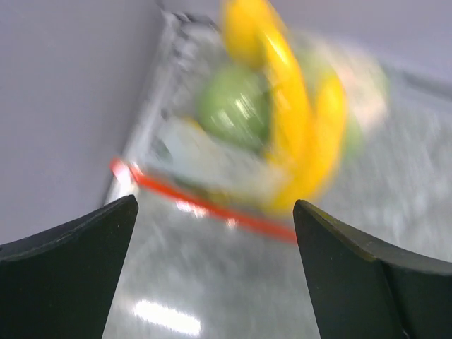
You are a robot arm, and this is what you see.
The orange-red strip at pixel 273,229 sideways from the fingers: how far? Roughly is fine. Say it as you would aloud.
right six centimetres
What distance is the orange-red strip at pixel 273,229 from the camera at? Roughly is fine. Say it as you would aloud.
thirty-four centimetres
